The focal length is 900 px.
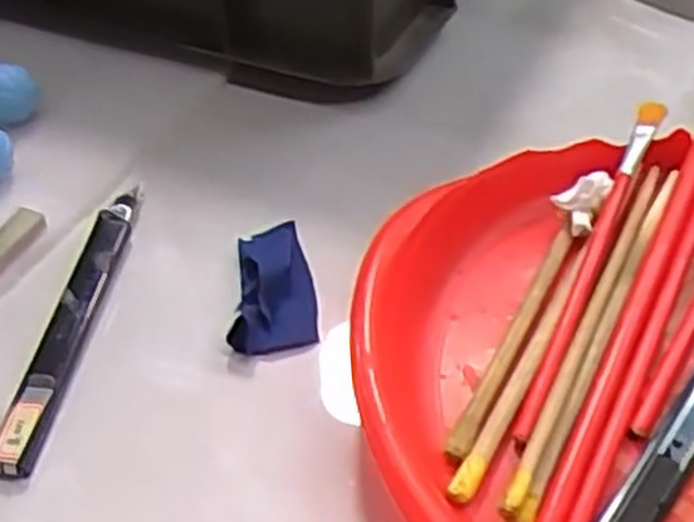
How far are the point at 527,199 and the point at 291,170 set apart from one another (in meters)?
0.112

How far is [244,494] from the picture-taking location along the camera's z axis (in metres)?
0.293

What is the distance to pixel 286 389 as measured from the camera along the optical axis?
31.9 centimetres

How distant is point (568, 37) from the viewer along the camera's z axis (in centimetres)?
47.8

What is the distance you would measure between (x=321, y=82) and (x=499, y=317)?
16.8 cm

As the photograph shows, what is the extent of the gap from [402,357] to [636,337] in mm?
82

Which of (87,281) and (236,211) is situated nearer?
(87,281)

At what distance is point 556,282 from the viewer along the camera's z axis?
0.330 m

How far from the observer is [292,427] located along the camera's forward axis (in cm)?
30.8

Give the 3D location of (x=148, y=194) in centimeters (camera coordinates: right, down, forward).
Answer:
(-8.9, -3.0, 40.4)

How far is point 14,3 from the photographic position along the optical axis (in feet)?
1.649

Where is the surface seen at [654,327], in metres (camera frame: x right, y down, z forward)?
(0.106, 0.023, 0.314)

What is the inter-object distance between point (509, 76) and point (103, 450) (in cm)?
28.7

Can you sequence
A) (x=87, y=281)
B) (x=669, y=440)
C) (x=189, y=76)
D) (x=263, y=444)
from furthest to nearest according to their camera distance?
(x=189, y=76) > (x=87, y=281) > (x=263, y=444) > (x=669, y=440)

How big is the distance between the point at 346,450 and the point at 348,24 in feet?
0.660

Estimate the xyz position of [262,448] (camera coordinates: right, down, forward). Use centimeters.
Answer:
(-2.9, 6.3, 30.4)

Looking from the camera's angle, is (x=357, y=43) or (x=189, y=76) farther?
(x=189, y=76)

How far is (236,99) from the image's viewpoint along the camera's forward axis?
17.90 inches

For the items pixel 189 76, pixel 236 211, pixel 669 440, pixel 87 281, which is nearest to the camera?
pixel 669 440

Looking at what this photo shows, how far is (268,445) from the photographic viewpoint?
30.4 cm

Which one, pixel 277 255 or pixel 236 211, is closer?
pixel 277 255

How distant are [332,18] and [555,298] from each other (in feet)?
0.558

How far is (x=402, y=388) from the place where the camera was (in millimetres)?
294
